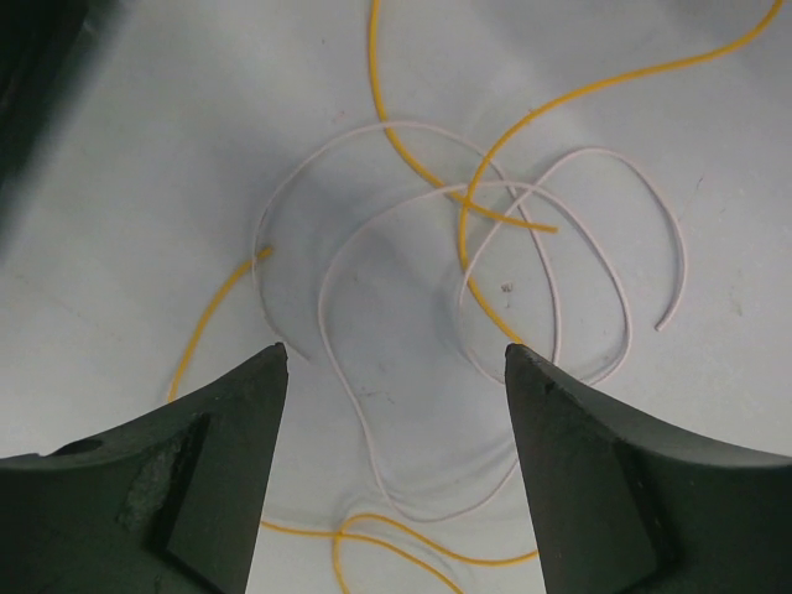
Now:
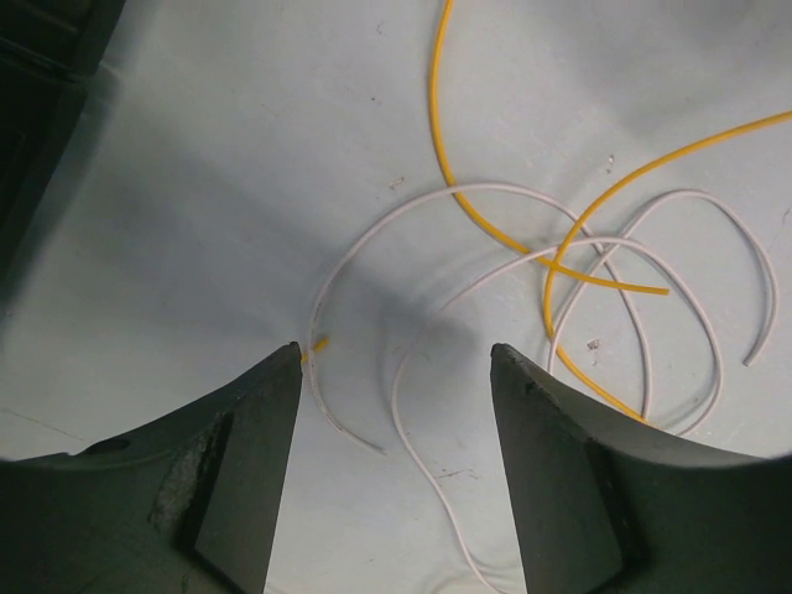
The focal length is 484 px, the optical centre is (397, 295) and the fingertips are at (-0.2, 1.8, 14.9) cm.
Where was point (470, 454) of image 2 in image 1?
[388, 377]
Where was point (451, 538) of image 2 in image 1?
[365, 458]
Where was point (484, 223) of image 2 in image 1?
[409, 157]
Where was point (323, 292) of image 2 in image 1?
[268, 205]
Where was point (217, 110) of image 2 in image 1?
[202, 39]
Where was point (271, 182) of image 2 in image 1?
[237, 106]
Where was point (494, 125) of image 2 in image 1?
[423, 70]
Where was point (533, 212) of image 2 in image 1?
[454, 152]
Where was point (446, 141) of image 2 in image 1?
[381, 81]
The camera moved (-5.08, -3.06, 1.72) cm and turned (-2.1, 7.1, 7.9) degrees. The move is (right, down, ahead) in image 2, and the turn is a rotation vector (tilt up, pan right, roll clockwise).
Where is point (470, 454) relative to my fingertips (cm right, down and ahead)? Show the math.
In image 1: (388, 377)
Lens distortion: small
Without the rotation = (388, 377) rotated by (2.1, -7.1, -7.9) degrees = (338, 364)
Shift in x = 338 − 470 = -132 px
Pixels from centre = 338 − 397 = -59 px
Depth = (focal length × move right − pixels from centre × move ahead) ÷ shift = (484 × (-5.08) − (-59) × 1.72) ÷ (-132) = (-2458.72 − (-101.48)) ÷ (-132) = -2357.24 ÷ (-132) = 17.9 cm
Right of the camera = (x − centre x) × depth ÷ focal length = (470 − 397) × 17.9 ÷ 484 = 2.7 cm
Down from the camera = (y − centre y) × depth ÷ focal length = (454 − 295) × 17.9 ÷ 484 = 5.9 cm
From the fingertips = (right, down, depth) − fingertips = (2.7, 5.9, 17.9) − (-0.2, 1.8, 14.9) = (2.9, 4.1, 3.0) cm
Between the fingers? no
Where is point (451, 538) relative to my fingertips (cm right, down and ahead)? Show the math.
In image 1: (365, 458)
Lens distortion: small
Without the rotation = (365, 458) rotated by (2.1, -7.1, -7.9) degrees = (327, 447)
Shift in x = 327 − 451 = -124 px
Pixels from centre = 327 − 397 = -70 px
Depth = (focal length × move right − pixels from centre × move ahead) ÷ shift = (484 × (-5.08) − (-70) × 1.72) ÷ (-124) = (-2458.72 − (-120.4)) ÷ (-124) = -2338.32 ÷ (-124) = 18.9 cm
Right of the camera = (x − centre x) × depth ÷ focal length = (451 − 397) × 18.9 ÷ 484 = 2.1 cm
Down from the camera = (y − centre y) × depth ÷ focal length = (538 − 295) × 18.9 ÷ 484 = 9.5 cm
From the fingertips = (right, down, depth) − fingertips = (2.1, 9.5, 18.9) − (-0.2, 1.8, 14.9) = (2.3, 7.7, 4.0) cm
Between the fingers? no
